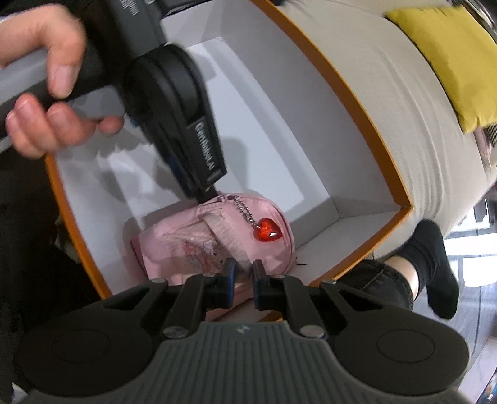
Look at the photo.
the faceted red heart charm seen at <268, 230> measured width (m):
0.015
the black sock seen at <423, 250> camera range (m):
0.247
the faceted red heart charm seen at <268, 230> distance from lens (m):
0.143
